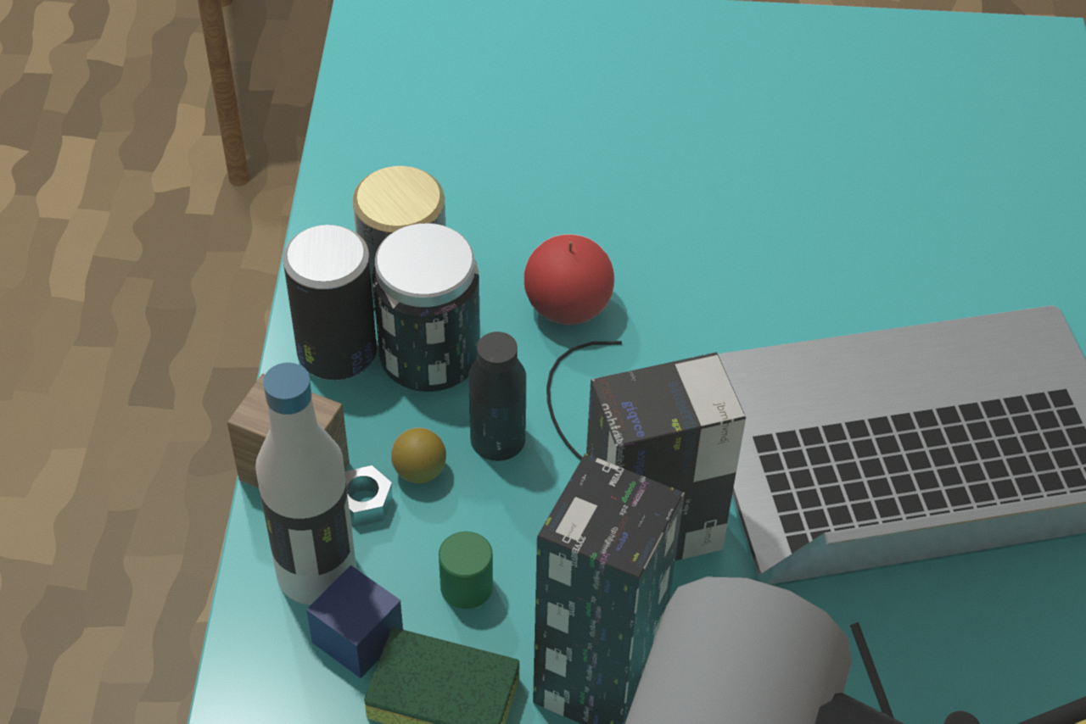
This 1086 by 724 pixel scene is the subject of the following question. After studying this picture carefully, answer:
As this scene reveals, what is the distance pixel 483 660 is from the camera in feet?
4.08

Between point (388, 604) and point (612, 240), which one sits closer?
point (388, 604)

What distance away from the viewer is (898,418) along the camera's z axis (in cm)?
140.1

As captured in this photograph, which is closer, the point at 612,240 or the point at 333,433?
the point at 333,433

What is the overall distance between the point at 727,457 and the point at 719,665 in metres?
0.64

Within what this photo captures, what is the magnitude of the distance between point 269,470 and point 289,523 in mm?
49

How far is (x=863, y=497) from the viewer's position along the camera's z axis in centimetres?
135.3

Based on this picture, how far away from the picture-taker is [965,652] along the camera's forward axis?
4.213 ft

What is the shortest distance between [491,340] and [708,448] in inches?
7.63

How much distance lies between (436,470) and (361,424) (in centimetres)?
9.1

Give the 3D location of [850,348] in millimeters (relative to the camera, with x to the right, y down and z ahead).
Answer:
(253, -12, 1447)

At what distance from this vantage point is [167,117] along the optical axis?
2489 mm

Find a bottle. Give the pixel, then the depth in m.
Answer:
(302, 489), 1.189 m

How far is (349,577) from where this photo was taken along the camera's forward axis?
1260 mm

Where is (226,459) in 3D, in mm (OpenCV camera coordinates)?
(-381, 117, 2122)

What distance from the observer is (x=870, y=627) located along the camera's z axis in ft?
4.25

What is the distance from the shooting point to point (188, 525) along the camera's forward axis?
6.764 ft

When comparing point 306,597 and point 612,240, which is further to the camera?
point 612,240
